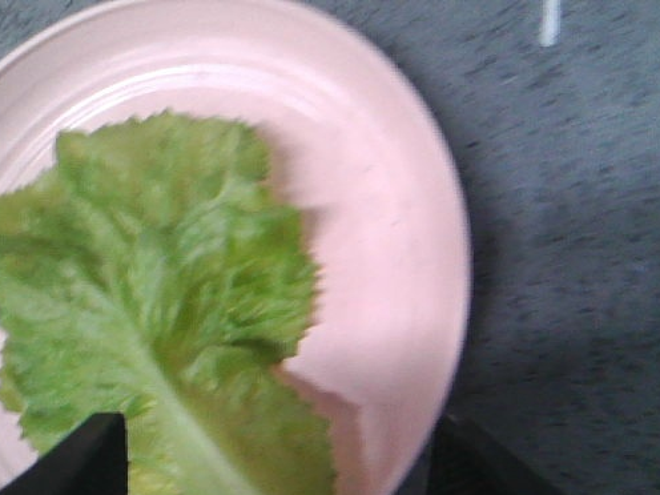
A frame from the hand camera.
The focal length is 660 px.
Input: What is the position of the leaf relative to the gripper's fingertip point, as x, y, z in cm with camera axes x right, y down, z forward?
Output: -4.3, -3.8, 8.8
